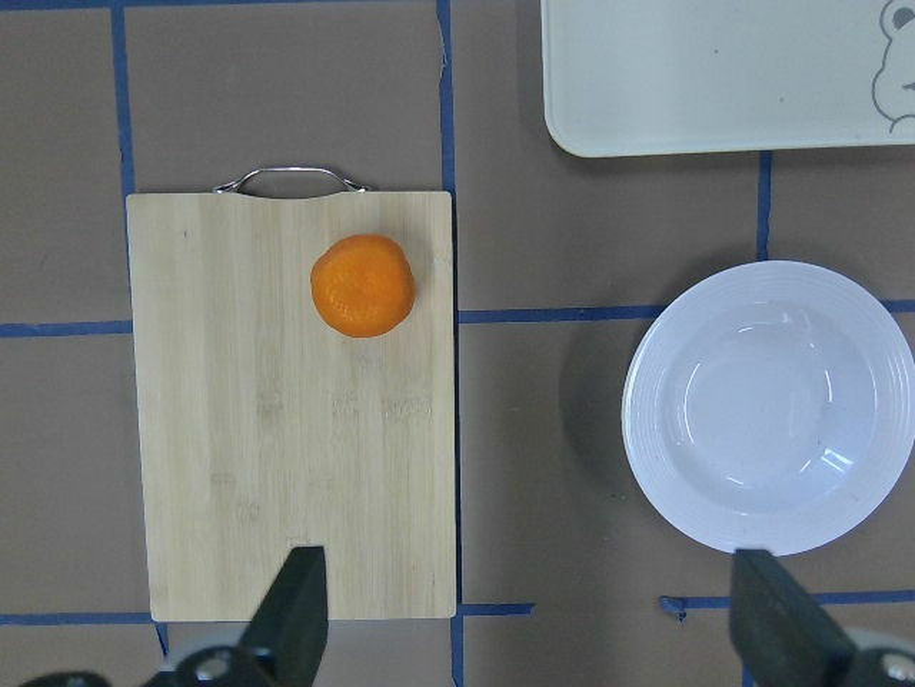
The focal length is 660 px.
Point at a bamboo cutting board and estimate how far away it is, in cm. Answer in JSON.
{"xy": [293, 415], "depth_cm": 50.7}
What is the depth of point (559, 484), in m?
0.527
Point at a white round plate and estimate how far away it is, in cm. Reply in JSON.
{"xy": [768, 407], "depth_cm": 51.8}
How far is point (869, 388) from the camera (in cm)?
50.0
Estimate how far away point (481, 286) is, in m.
0.510
